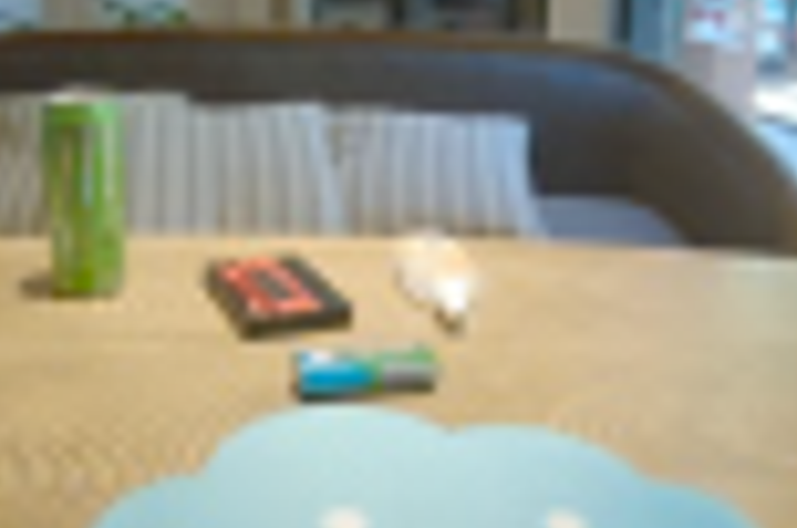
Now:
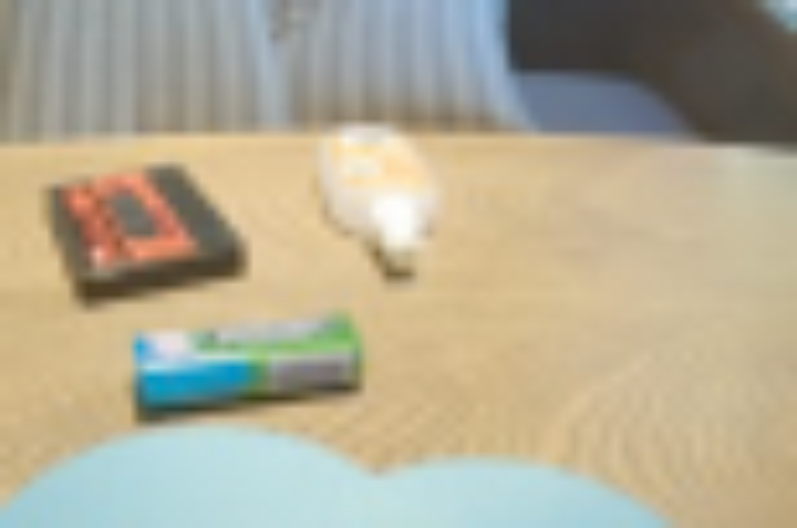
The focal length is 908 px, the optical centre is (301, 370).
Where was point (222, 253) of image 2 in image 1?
[338, 311]
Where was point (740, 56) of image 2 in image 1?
[728, 179]
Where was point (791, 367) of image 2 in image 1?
[715, 388]
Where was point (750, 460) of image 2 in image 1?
[679, 434]
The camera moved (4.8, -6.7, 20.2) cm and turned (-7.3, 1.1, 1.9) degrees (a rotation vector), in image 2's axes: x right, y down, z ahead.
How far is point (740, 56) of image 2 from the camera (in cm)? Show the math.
In image 1: (728, 179)
Lens distortion: too large to triangulate
Depth: about 113.4 cm
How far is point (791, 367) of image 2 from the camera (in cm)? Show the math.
In image 1: (715, 388)
Lens distortion: too large to triangulate
Depth: about 35.8 cm
